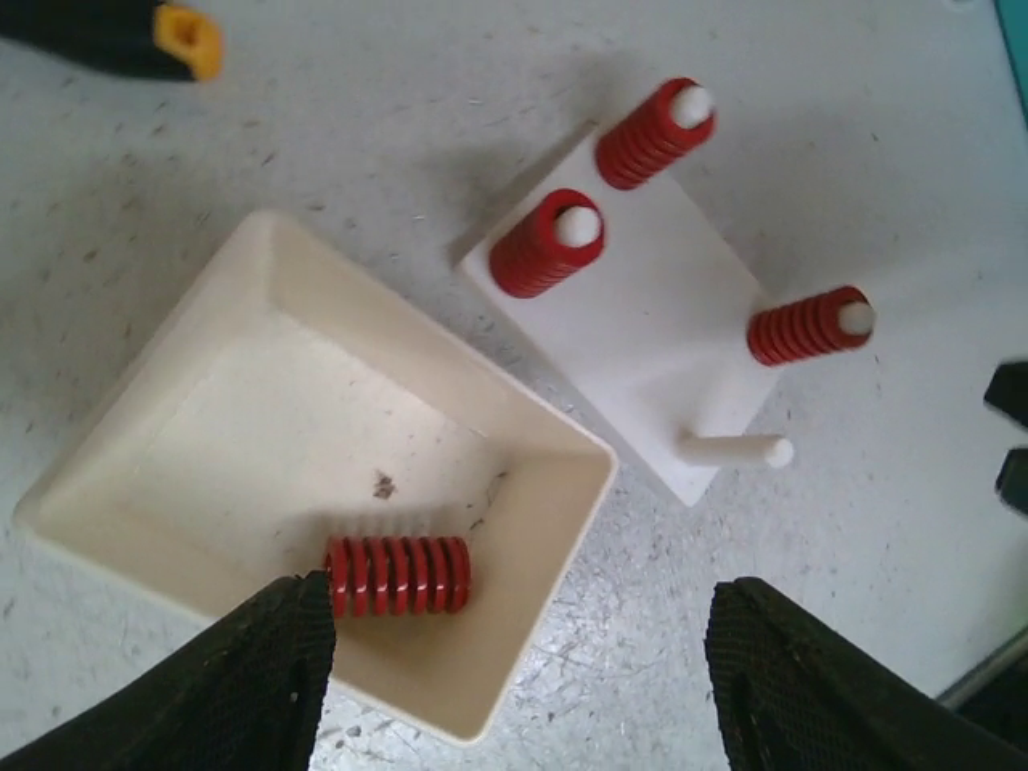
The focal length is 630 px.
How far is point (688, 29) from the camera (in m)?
0.349
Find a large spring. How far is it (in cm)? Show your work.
Location: (677, 119)
Endpoints: (636, 107), (672, 161)
Size in pixels = √((672 - 636)² + (161 - 107)²) = 65 px
Physical size ≈ 2.7 cm
Depth = focal length × physical size / size in pixels = 630 × 2.7 / 65 = 26.2 cm
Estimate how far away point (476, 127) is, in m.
0.290
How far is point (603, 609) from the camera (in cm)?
29.4
